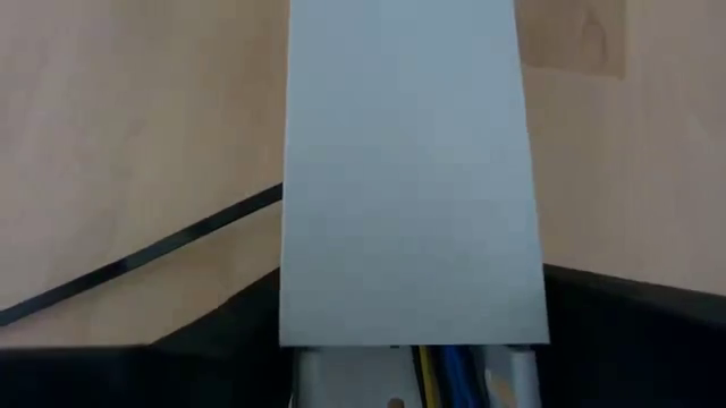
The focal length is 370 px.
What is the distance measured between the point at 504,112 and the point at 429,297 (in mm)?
41

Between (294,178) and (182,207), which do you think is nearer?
(294,178)

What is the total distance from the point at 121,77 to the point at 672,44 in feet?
0.67

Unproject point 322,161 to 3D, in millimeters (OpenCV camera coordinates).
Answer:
(-9, -9, 73)

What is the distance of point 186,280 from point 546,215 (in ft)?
0.39

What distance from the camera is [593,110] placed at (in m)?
0.13

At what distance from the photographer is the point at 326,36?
0.253ft

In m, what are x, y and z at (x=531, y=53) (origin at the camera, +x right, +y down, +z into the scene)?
(0.062, -0.057, 0.136)

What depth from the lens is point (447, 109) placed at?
7.5cm

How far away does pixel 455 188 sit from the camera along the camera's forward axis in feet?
0.24

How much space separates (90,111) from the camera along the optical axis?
0.13 meters

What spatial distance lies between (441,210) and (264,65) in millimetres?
97

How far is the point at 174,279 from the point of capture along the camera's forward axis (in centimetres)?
11.8

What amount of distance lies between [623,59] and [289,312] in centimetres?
14.9

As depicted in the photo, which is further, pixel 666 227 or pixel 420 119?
pixel 666 227

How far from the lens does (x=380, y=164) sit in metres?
0.07

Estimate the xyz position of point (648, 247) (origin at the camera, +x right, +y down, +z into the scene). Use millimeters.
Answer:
(94, 13, 121)

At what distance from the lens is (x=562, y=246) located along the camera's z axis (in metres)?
0.12

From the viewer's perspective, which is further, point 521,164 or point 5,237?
point 5,237

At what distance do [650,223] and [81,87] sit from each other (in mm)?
206

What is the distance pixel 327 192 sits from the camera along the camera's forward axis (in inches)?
2.82
